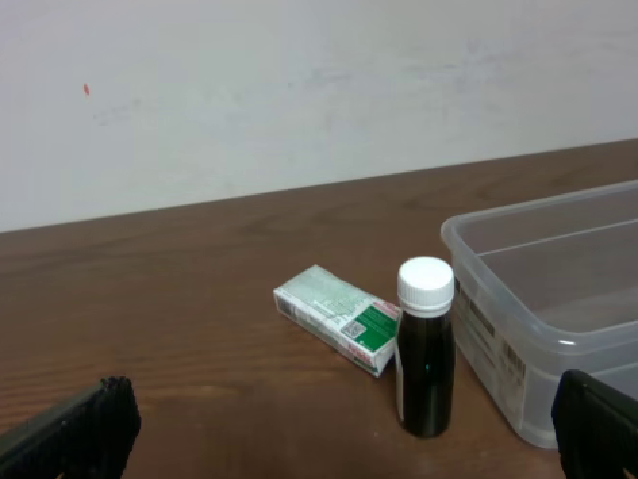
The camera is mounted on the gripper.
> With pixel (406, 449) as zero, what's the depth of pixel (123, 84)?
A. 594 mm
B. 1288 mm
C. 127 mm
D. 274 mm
D. 274 mm
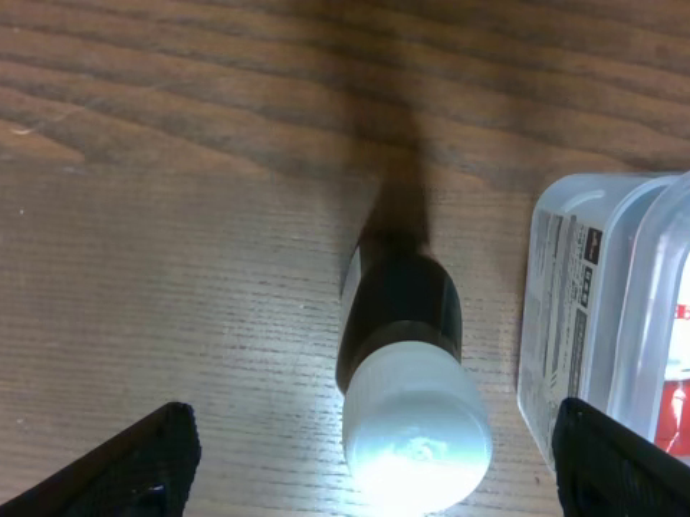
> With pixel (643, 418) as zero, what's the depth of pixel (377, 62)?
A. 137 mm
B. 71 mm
B. 71 mm
